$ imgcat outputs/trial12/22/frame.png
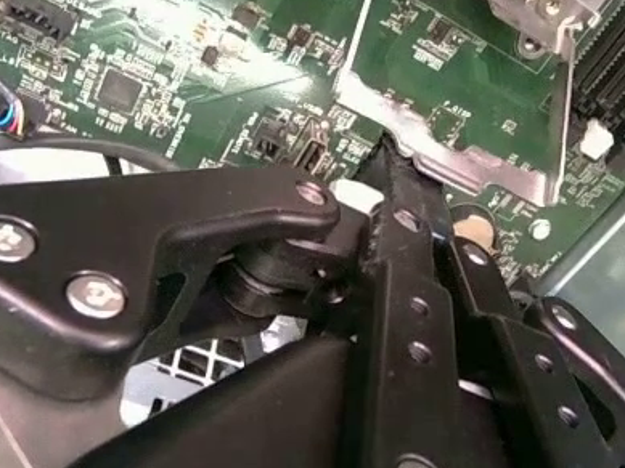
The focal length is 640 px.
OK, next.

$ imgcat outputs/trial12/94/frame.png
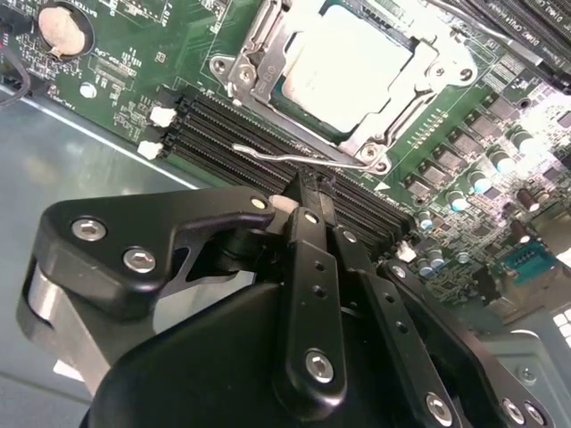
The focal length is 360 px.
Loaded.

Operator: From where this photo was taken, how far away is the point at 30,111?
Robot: Roughly 7 inches
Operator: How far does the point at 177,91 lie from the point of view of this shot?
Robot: Roughly 6 inches
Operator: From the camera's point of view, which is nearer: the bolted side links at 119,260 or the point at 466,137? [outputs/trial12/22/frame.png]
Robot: The bolted side links at 119,260
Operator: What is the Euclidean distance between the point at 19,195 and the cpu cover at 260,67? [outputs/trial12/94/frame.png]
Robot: Roughly 6 inches
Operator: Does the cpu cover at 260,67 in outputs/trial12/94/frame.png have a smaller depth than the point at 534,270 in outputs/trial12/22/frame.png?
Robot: Yep
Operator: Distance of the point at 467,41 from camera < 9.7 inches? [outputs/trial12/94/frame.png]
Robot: Yep
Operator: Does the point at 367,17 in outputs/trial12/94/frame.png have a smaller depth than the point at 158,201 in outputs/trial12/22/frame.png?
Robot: Nope
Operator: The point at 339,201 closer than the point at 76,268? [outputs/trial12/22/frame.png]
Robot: Nope
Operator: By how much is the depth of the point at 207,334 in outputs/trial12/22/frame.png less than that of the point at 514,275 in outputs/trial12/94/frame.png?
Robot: 4 inches
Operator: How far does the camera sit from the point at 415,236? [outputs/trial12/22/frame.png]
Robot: Roughly 5 inches
